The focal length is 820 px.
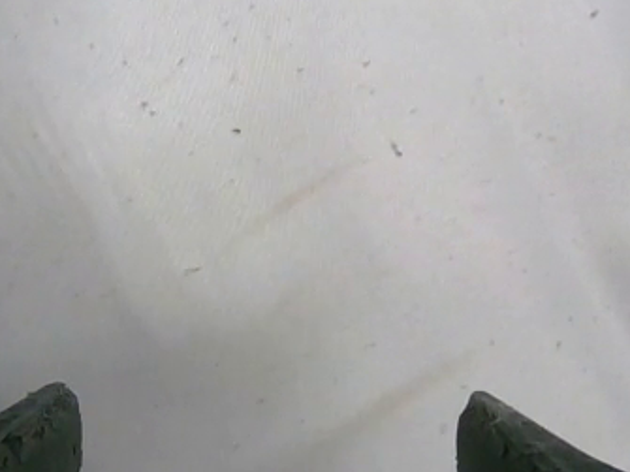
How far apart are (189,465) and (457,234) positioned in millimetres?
91

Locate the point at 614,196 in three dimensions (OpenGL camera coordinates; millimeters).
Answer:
(76, 10, -213)

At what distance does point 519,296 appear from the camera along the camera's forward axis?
211 mm

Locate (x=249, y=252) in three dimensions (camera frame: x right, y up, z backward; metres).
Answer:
(-0.016, -0.004, -0.198)

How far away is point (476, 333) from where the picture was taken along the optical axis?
0.209 m

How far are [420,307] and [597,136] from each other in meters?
0.063

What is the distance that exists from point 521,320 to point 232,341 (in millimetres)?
75

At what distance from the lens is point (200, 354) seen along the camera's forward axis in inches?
7.84

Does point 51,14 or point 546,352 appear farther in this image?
point 546,352

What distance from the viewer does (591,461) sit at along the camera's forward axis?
108mm

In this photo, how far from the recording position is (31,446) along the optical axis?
0.116 metres

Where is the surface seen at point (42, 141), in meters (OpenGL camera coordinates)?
(-0.063, 0.022, -0.188)

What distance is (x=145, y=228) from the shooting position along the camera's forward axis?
192 millimetres

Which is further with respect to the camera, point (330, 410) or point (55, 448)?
point (330, 410)

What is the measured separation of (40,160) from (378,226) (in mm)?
83

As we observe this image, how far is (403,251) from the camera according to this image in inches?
8.06

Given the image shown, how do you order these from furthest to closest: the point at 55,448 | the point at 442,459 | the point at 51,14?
the point at 442,459, the point at 51,14, the point at 55,448

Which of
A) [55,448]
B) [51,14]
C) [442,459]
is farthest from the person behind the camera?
[442,459]

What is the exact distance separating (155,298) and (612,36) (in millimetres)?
132

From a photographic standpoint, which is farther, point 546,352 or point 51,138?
point 546,352

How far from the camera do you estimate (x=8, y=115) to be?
0.618 feet

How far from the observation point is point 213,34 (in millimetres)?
195

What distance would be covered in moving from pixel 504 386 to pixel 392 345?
3.2cm
